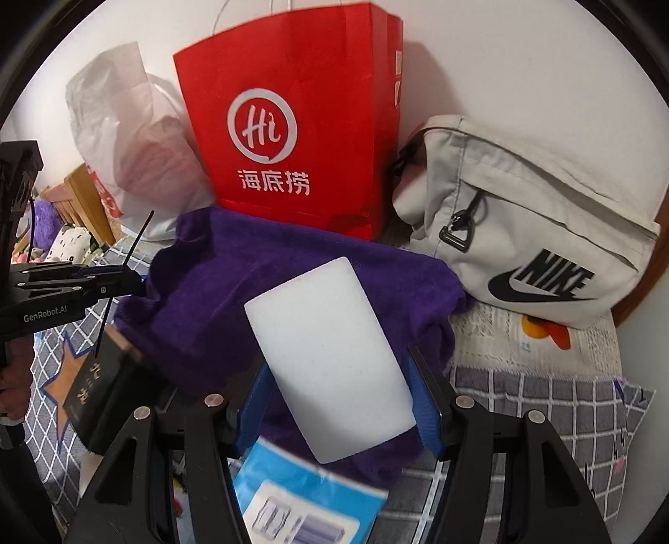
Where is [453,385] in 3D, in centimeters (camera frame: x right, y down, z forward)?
(10.2, 8.9, 20.2)

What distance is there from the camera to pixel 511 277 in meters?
0.211

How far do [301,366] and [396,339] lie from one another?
0.150 m

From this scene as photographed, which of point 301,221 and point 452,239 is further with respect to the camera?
point 301,221

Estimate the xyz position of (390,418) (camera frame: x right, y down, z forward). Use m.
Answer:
(0.020, 0.053, 0.092)

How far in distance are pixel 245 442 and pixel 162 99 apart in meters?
0.424

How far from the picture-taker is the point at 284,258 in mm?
302

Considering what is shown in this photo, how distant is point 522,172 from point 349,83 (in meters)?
0.163

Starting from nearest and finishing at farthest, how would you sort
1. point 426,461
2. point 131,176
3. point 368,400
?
point 368,400 → point 426,461 → point 131,176

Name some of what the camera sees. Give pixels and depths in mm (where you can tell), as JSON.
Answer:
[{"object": "checked bedding", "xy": [566, 399]}, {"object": "white sponge block", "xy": [330, 356], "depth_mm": 96}, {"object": "grey Nike bag", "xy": [523, 234], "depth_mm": 186}, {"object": "dark box", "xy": [96, 398]}, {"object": "white plastic bag", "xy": [138, 159], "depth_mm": 228}, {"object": "blue packet", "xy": [301, 498], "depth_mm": 109}]

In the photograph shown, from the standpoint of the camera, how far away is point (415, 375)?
92mm

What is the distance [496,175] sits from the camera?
0.178 m

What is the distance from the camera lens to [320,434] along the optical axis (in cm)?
9.3

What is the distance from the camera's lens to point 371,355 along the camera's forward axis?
0.098 meters

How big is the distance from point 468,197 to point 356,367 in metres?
0.194

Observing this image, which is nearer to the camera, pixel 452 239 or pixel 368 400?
pixel 368 400

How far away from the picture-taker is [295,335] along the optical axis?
0.327 ft

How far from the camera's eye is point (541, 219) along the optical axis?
17.2 centimetres
